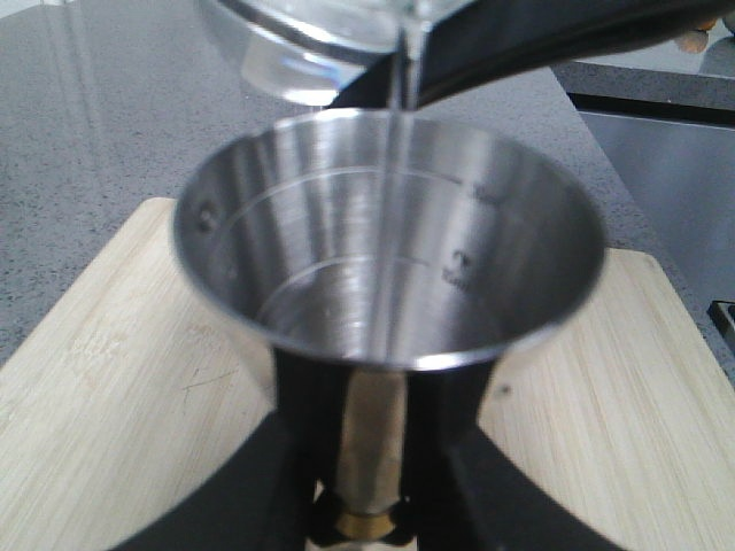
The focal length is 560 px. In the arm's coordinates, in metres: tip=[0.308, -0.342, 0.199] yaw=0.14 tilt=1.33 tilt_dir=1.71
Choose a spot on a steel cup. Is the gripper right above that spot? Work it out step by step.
Steel cup: pixel (385, 247)
Where the gripper would land: (366, 413)
Error right in the picture ≈ 0.001 m
Error up in the picture ≈ -0.006 m, ignoring height (the point only appears above the landing spot because of the viewpoint)
Picture right, in the arm's axes = (cos(yaw), sin(yaw)) = (cos(0.14), sin(0.14)) = (0.990, 0.140)
Picture up, in the arm's axes = (-sin(yaw), cos(yaw)) = (-0.140, 0.990)
Move = error right × picture right + error up × picture up = 0.001 × (0.990, 0.140) + (-0.006) × (-0.140, 0.990) = (0.002, -0.006) m
Target = tip + move = (0.308, -0.342) + (0.002, -0.006) = (0.310, -0.348) m
Distance to move = √(0.002² + (-0.006)²) = 0.006 m
Lined up (within 0.02 m)? 0.006 < 0.02, so yes
